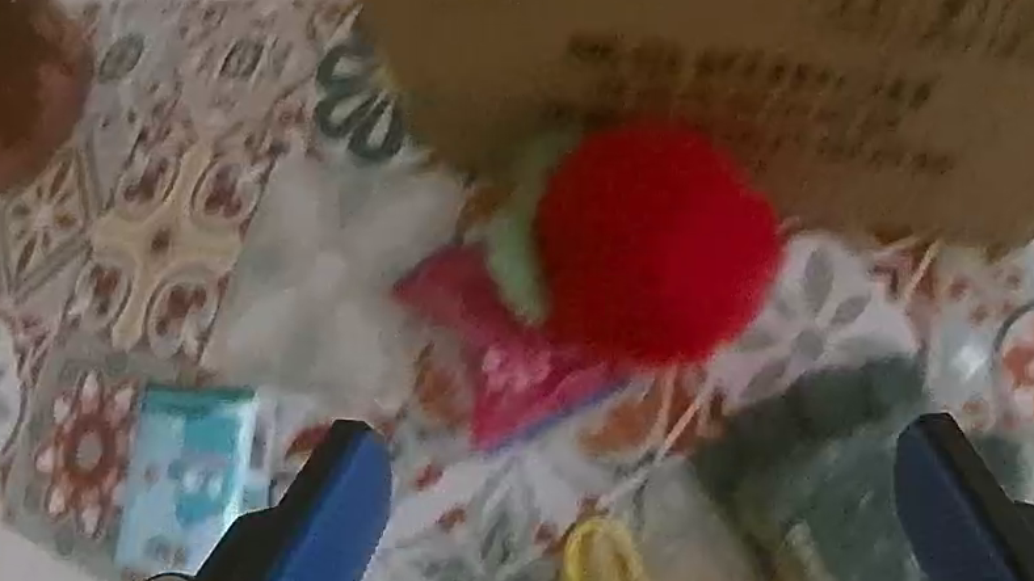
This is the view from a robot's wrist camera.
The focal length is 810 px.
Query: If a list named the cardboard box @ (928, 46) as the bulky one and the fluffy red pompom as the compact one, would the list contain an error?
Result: no
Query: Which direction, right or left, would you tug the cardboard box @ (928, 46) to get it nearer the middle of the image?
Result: left
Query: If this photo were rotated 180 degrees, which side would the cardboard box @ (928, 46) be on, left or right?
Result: left
